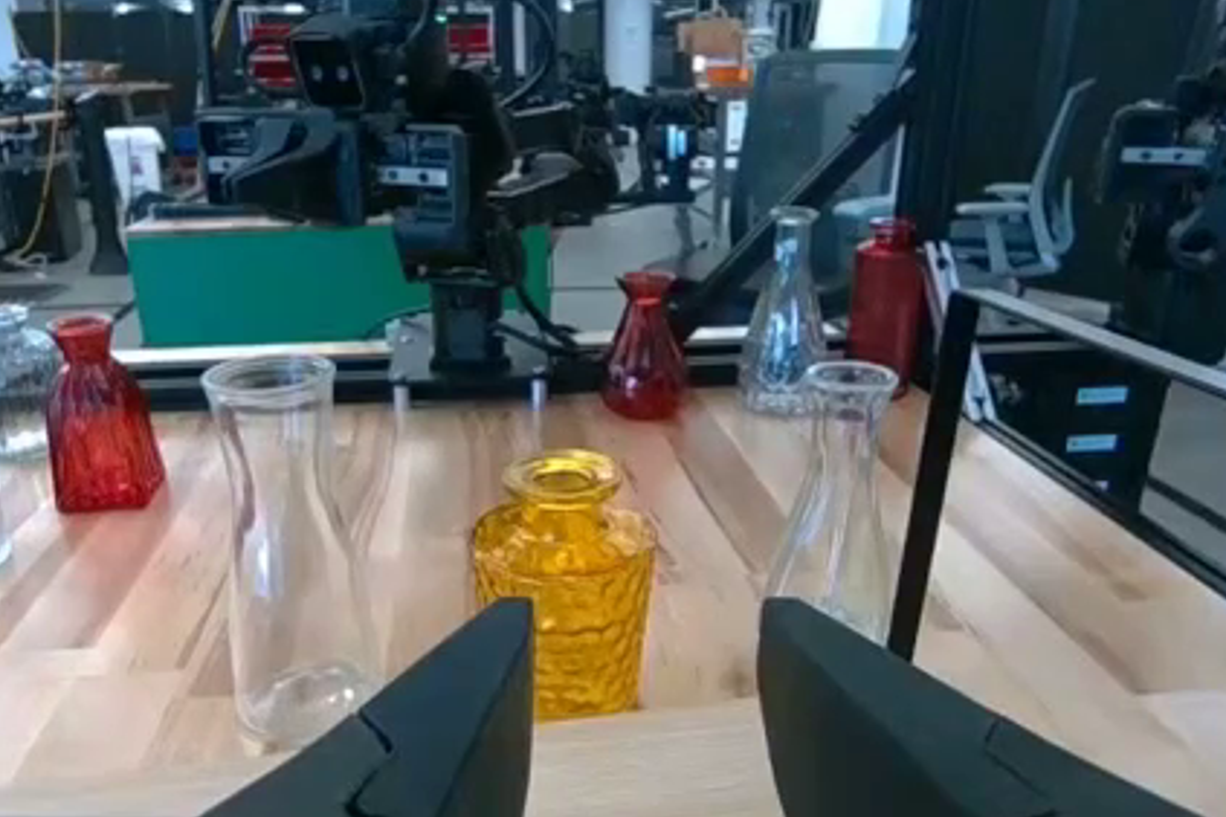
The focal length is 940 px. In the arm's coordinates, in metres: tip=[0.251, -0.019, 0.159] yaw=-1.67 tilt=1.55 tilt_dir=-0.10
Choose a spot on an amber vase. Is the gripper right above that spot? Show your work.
Amber vase: at (563, 546)
Spot straight below the gripper: below the picture
Gap right in the picture ≈ -0.017 m
Gap up in the picture ≈ 0.218 m
Picture right, in the arm's axes = (cos(yaw), sin(yaw)) = (cos(-1.67), sin(-1.67)) = (-0.099, -0.995)
Picture up, in the arm's axes = (-sin(yaw), cos(yaw)) = (0.995, -0.099)
Move = gap right · picture right + gap up · picture up = -0.017 · (-0.099, -0.995) + 0.218 · (0.995, -0.099) = (0.219, -0.005) m
Goal = tip + move = (0.251, -0.019) + (0.219, -0.005) = (0.470, -0.024) m
Distance to move = √(0.219² + (-0.005)²) = 0.219 m
Lined up (within 0.02 m)? 0.219 ≥ 0.02, so no
